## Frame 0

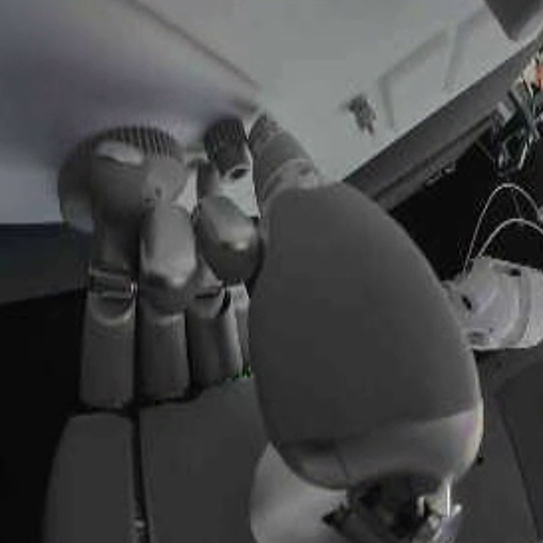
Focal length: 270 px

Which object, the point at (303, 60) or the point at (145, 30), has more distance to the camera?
the point at (303, 60)
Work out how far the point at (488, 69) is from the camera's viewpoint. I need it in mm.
201 mm
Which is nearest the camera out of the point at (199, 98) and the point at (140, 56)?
the point at (140, 56)
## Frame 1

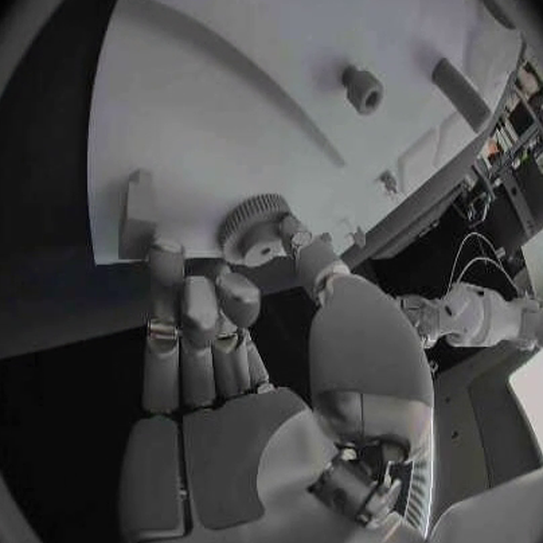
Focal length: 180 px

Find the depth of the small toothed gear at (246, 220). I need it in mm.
111 mm
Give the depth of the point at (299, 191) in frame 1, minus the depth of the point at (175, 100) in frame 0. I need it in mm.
43 mm
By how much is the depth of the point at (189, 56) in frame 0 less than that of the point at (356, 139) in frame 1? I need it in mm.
21 mm
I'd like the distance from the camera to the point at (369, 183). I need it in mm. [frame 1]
170 mm
